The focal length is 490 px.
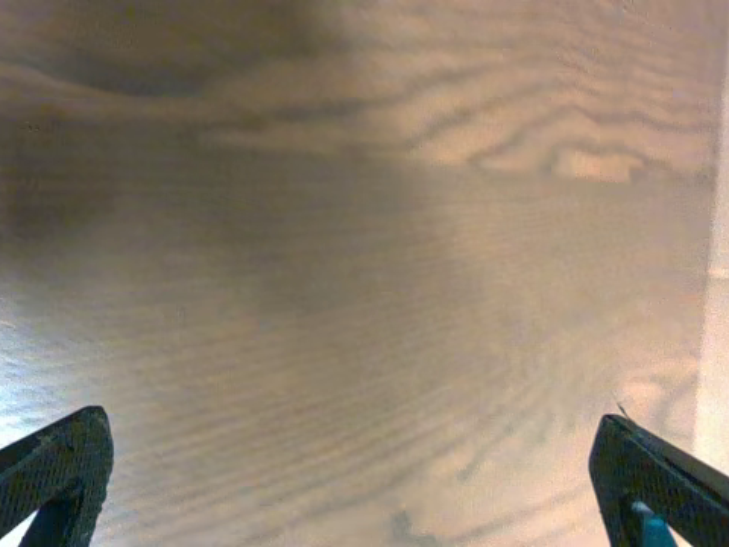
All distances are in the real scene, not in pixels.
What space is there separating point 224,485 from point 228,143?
0.14m

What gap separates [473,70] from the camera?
0.855 ft

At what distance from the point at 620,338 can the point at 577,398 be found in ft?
0.22

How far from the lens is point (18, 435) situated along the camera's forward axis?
0.15m

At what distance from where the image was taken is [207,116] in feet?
0.59

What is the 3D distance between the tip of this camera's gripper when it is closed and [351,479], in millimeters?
156

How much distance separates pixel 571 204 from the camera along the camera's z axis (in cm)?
32.9

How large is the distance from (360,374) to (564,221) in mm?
181

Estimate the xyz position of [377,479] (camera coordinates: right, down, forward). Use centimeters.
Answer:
(0.6, 10.3, 24.8)

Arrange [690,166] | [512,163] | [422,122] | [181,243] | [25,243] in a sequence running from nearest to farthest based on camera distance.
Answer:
[25,243] → [181,243] → [422,122] → [512,163] → [690,166]

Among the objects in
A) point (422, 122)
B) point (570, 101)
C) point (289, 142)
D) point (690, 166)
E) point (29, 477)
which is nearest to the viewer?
point (29, 477)

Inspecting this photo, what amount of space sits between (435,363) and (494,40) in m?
0.18

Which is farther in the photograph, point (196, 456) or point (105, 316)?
point (196, 456)

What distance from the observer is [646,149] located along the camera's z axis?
38.6 cm

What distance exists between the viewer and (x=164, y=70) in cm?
16.9

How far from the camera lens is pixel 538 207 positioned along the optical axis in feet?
1.01

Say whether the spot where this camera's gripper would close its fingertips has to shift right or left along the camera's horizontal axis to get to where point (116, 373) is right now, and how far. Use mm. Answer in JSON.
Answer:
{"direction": "left", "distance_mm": 84}

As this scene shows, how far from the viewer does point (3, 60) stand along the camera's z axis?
0.14 metres

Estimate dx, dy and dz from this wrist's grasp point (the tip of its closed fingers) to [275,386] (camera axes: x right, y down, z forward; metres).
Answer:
(-0.035, 0.013, 0.112)

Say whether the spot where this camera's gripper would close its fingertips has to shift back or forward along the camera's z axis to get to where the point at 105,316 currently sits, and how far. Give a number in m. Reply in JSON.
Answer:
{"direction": "forward", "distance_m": 0.070}

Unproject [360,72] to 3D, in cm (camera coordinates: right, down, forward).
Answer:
(-0.2, -8.9, 21.8)

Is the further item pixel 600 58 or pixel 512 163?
pixel 600 58

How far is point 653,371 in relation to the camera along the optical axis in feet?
1.41

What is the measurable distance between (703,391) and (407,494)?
377 millimetres

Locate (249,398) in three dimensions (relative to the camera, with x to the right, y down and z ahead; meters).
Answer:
(-0.047, 0.051, 0.200)

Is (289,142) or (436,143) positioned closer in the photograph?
(289,142)
